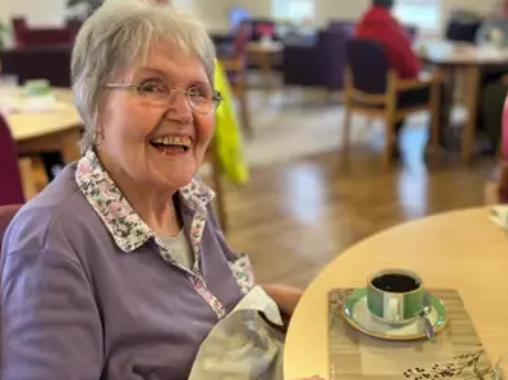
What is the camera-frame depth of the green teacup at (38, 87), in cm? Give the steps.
Edge pixels: (23, 88), (50, 86)
Physical size across the view ~ 11.9 cm
Apparent size = sqrt((50 - 23)**2 + (88 - 86)**2) = 27 px
Focal length ~ 670 px
Depth = focal length * physical size / apparent size = 670 * 11.9 / 27 = 295.3 cm
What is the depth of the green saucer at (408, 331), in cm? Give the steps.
Edge pixels: (341, 310), (447, 319)
Physical size across the view ~ 17.1 cm
Apparent size = sqrt((447 - 341)**2 + (319 - 310)**2) = 106 px
Depth = focal length * physical size / apparent size = 670 * 17.1 / 106 = 108.1 cm
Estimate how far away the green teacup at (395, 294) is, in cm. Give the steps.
Edge pixels: (366, 297), (424, 297)
Physical size across the view ~ 9.3 cm
Apparent size = 424 - 366 = 58 px
Depth = focal length * physical size / apparent size = 670 * 9.3 / 58 = 107.4 cm
